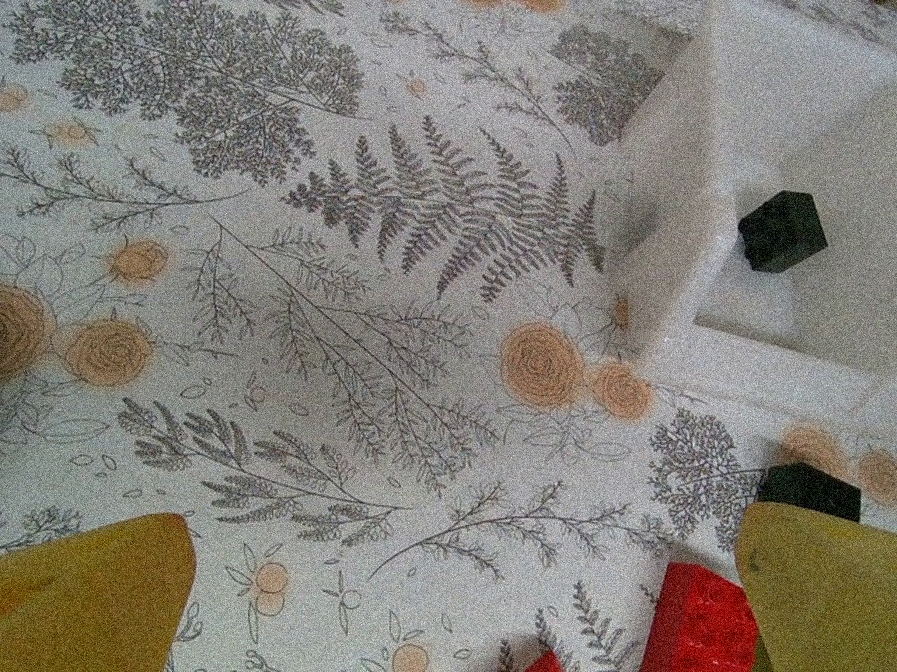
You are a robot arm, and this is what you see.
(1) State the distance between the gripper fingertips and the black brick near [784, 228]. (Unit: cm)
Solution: 26.2
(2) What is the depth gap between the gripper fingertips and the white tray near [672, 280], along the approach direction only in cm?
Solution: 13.4
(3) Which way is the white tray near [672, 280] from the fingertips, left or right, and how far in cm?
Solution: 8.4 right
